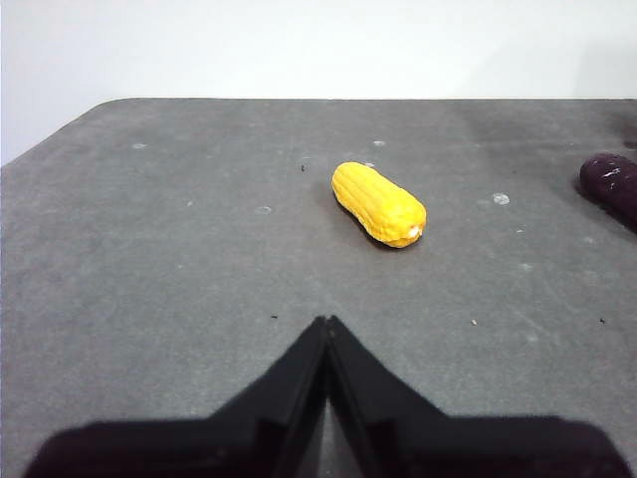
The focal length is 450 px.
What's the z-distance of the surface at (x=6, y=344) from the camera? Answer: Close to 0.288 m.
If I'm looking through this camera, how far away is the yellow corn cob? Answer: About 0.369 m from the camera.
